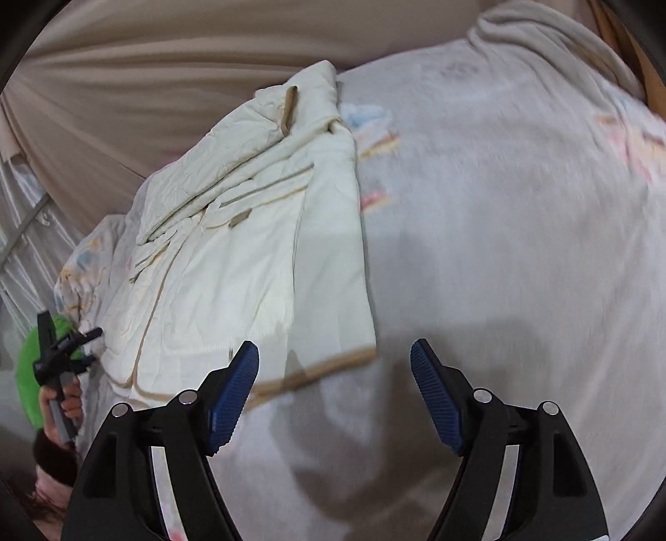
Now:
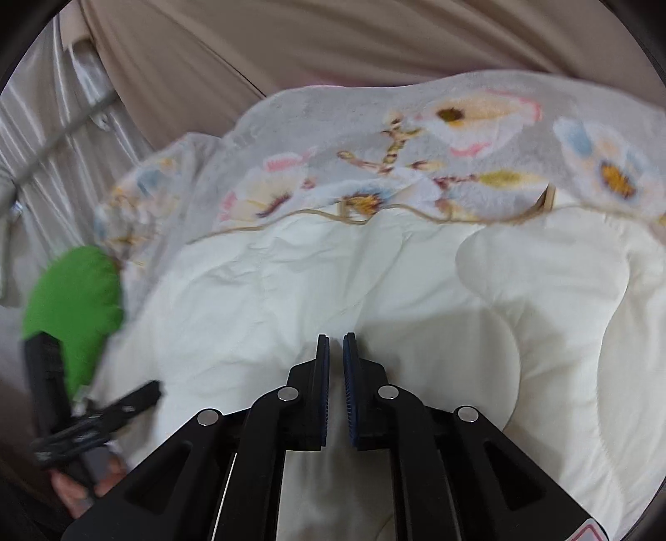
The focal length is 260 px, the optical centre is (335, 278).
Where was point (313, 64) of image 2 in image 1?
[165, 148]
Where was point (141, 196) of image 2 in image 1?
[82, 272]
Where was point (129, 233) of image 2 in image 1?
[79, 301]
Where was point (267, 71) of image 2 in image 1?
[140, 160]
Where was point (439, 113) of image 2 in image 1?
hidden
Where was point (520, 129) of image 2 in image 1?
hidden
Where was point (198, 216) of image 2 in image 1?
[116, 278]
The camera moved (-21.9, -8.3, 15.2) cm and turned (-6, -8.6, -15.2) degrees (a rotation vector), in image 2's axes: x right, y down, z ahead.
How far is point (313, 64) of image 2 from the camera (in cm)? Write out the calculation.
Match in image 1: (165, 148)
Lens distortion: too large to triangulate
Depth by eye ≈ 37.3 cm
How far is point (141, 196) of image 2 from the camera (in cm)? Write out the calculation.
Match in image 1: (82, 272)
Lens distortion: too large to triangulate
Depth by eye ≈ 47.1 cm
